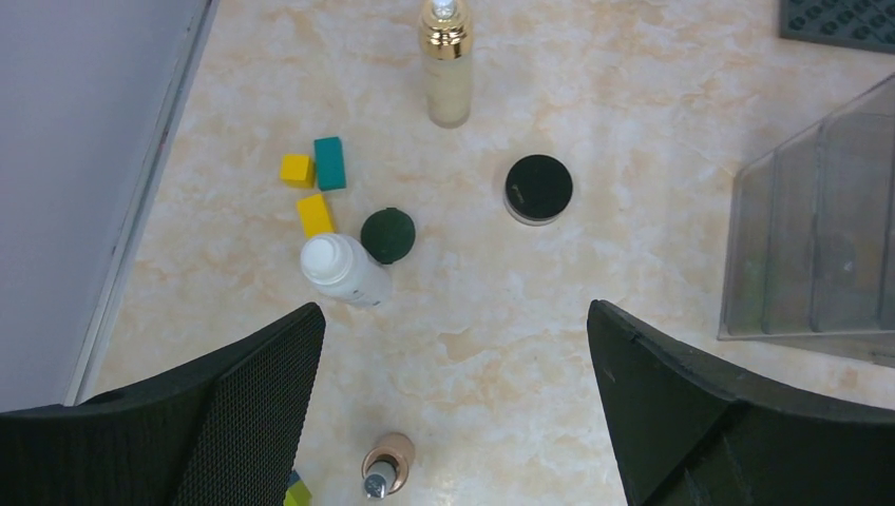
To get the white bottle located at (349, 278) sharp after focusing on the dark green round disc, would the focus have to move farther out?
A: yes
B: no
B
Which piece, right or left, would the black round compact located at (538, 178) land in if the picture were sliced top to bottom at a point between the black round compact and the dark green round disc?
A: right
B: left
A
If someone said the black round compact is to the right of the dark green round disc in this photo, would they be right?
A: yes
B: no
A
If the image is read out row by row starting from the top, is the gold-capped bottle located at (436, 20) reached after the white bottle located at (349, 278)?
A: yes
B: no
B
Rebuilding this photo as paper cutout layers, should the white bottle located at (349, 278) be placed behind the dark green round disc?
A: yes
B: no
B
